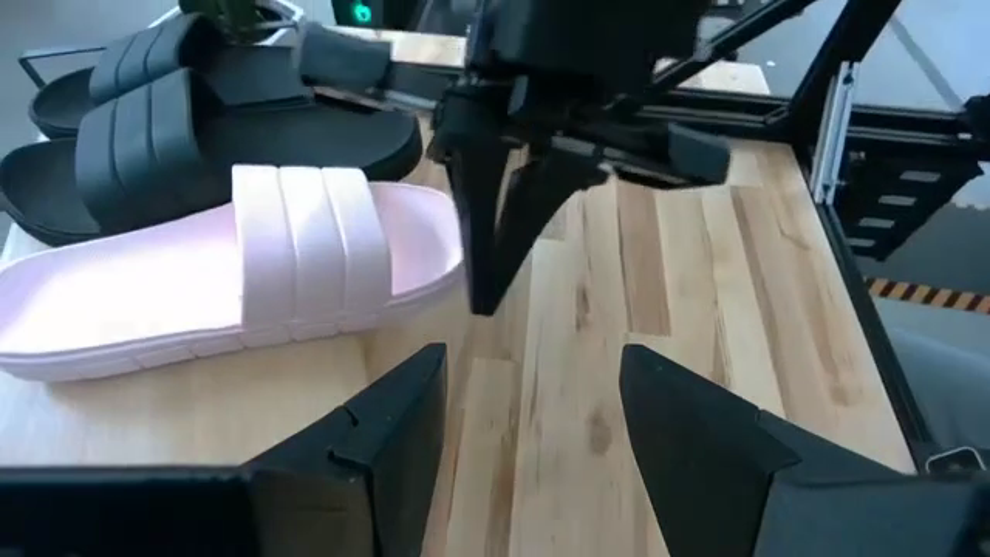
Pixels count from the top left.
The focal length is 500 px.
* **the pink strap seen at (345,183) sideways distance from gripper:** Left by 9 centimetres.
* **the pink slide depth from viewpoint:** 24 centimetres.
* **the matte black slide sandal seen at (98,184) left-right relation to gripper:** Left.
